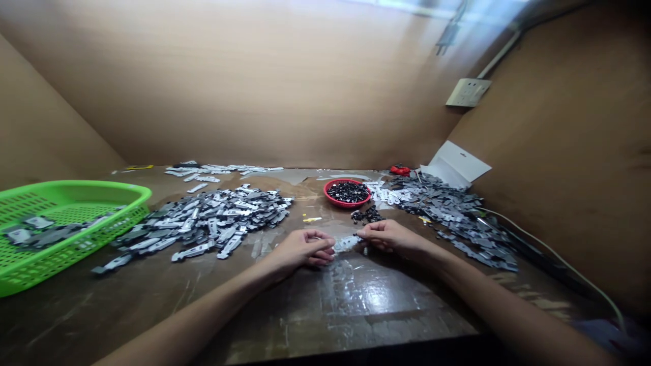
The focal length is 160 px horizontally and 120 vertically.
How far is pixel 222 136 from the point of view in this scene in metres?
0.585

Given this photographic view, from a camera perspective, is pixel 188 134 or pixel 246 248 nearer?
pixel 246 248

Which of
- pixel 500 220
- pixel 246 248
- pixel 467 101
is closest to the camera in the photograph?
pixel 246 248

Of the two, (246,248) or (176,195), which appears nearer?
(246,248)

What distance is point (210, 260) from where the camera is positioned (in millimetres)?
303

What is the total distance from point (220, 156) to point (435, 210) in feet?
2.568

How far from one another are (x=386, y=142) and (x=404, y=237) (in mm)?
503

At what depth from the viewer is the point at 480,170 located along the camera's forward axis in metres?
0.500

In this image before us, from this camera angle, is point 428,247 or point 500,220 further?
point 500,220

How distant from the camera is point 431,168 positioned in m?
0.669

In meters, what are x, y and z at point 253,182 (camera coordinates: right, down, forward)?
(-0.260, 0.002, 0.550)

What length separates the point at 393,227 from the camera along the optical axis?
31.7 cm

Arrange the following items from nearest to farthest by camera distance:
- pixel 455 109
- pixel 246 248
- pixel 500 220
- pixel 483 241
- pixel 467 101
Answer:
pixel 246 248 → pixel 483 241 → pixel 500 220 → pixel 467 101 → pixel 455 109

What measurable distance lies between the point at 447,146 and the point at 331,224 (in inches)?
23.64

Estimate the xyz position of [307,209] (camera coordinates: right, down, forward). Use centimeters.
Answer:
(-6.1, 10.4, 44.8)

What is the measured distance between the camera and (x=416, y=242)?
10.87 inches

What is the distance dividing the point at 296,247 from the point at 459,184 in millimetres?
613

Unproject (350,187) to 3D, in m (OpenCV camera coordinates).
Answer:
(0.069, 0.023, 0.507)

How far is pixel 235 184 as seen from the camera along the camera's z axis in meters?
0.528

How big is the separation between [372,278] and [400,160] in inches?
22.90

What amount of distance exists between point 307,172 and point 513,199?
24.97 inches

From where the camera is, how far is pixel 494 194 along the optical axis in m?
0.466

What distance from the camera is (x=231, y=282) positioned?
20.8 centimetres
